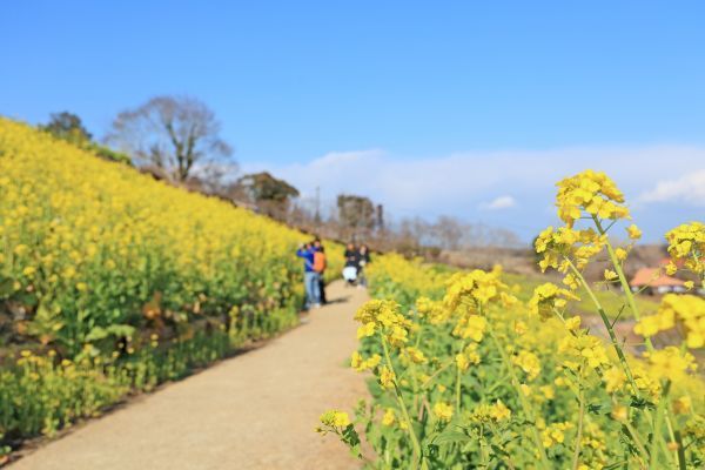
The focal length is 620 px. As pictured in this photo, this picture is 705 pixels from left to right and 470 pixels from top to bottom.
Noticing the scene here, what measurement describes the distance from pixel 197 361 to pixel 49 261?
247 centimetres

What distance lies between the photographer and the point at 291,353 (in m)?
8.73

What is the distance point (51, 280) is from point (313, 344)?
4197 millimetres

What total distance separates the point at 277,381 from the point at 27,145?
12.0m

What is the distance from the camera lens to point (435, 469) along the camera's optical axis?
2.64m

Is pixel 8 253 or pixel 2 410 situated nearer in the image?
pixel 2 410

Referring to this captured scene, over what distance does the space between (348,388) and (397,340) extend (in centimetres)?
446

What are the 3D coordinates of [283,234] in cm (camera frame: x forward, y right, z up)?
(1708, -190, 2)

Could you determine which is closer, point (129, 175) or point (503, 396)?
point (503, 396)

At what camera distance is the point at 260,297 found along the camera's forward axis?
1186cm

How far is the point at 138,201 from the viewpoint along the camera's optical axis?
545 inches

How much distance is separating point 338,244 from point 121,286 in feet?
85.5

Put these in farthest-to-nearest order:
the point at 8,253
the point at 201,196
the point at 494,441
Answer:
the point at 201,196
the point at 8,253
the point at 494,441

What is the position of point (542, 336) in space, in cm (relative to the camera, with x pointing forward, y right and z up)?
(888, 273, -146)

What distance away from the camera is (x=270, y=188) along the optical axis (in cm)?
4934

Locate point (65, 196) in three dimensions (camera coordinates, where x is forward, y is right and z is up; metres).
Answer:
(9.74, -4.53, 0.60)

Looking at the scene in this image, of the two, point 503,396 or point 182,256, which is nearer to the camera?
point 503,396

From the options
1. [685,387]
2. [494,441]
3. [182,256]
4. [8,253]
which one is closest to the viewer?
[685,387]

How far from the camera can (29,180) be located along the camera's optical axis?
1108 centimetres

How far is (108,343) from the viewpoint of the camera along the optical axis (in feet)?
21.6

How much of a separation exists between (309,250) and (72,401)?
8340mm

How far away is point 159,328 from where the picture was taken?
778 centimetres

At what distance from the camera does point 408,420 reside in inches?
65.8
